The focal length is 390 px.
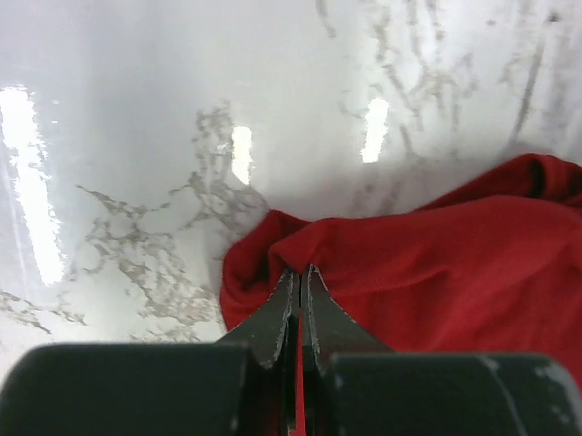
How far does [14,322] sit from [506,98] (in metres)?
0.228

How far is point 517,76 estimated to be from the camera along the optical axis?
0.593ft

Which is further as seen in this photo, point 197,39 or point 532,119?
point 532,119

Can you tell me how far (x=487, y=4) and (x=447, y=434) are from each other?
0.181 m

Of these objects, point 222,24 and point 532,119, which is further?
point 532,119

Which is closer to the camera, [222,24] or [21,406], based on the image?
[21,406]

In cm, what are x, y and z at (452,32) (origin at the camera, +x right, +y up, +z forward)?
(6.7, 7.6, 15.8)

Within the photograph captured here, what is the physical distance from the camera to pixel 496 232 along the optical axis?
0.529ft

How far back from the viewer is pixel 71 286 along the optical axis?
0.144 metres

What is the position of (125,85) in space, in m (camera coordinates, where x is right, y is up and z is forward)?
(-0.052, 0.041, 0.123)

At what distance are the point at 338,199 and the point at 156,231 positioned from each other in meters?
0.076

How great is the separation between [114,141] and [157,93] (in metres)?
0.021

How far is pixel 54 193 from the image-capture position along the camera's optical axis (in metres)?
0.129

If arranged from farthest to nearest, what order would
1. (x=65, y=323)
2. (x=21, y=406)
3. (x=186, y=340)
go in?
(x=186, y=340) → (x=65, y=323) → (x=21, y=406)

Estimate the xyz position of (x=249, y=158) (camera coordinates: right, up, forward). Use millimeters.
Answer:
(-15, 22, 149)

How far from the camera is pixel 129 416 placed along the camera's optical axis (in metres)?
0.030

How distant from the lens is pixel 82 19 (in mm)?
113

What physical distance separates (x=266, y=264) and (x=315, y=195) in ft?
0.117

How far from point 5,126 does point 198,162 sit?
0.057m

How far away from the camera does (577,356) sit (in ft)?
0.764

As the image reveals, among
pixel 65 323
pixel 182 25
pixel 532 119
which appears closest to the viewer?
pixel 182 25

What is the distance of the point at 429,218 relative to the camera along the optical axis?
0.161 m

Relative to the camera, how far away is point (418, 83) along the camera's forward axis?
6.39 inches
